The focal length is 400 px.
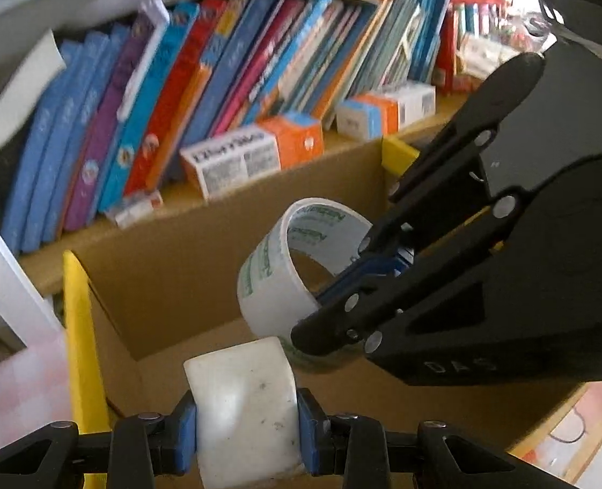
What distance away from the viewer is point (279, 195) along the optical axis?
261 mm

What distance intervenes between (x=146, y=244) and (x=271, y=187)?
8.8 cm

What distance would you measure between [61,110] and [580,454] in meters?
0.508

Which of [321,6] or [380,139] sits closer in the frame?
[380,139]

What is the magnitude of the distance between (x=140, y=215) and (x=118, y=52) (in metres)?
0.168

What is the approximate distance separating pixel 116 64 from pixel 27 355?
0.954 ft

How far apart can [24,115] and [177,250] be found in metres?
0.186

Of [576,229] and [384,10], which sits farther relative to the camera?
[384,10]

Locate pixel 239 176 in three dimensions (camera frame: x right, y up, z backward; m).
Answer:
(-0.060, 0.069, -0.393)

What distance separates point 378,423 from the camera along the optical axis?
96 mm

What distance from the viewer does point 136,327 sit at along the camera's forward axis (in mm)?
271

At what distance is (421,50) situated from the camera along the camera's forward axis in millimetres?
517

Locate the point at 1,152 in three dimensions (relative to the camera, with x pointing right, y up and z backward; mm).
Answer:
(-292, 106, -311)

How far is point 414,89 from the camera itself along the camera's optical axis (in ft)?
1.605

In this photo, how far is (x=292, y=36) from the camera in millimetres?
404

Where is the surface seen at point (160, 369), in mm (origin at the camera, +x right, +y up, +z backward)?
(-107, -95, -282)

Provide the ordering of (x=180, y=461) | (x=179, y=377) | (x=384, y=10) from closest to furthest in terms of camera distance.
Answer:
(x=180, y=461)
(x=179, y=377)
(x=384, y=10)

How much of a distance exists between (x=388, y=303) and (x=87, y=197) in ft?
1.168

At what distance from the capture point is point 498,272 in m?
0.078

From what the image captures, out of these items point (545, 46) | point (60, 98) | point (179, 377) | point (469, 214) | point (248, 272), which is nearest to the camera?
point (469, 214)

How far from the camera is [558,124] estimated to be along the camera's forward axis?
0.087 m

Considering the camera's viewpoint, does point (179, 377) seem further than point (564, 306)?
Yes

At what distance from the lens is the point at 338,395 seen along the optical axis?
253 mm
